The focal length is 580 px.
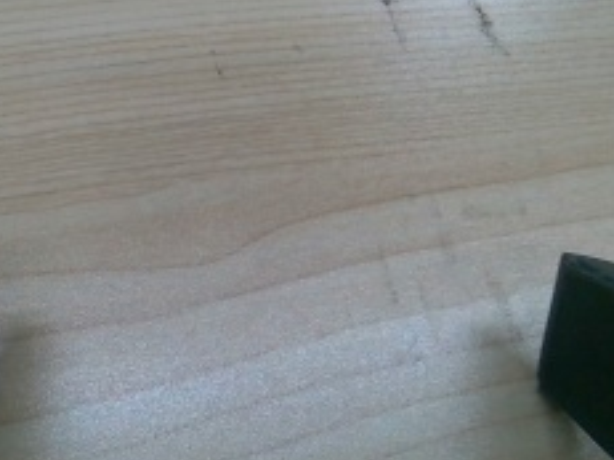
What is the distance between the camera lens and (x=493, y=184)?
0.403ft

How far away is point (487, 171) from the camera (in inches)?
4.89

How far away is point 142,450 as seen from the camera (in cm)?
8.8

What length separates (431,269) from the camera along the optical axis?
4.39 inches

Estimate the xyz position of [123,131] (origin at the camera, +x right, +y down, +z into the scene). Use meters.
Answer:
(-0.038, -0.021, 0.116)

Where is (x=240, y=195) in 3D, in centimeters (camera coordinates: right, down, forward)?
(-1.3, -0.7, 11.3)

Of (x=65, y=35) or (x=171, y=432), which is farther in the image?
(x=65, y=35)

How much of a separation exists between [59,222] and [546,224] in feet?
0.307

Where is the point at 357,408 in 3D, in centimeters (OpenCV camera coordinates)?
(0.8, 2.9, 9.7)

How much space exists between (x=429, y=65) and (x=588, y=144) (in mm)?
37

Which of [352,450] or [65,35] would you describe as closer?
[352,450]

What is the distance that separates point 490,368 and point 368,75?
0.066 meters

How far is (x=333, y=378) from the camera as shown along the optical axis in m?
0.099

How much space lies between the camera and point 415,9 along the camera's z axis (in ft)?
0.473

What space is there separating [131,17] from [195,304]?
7.3 centimetres

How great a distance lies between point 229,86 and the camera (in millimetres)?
126

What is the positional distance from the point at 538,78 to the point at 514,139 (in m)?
0.019

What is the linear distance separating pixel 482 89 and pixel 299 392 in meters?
0.079

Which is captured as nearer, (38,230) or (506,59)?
(38,230)

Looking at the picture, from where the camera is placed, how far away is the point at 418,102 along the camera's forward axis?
13.0cm

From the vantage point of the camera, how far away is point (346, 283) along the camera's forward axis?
10.8 cm
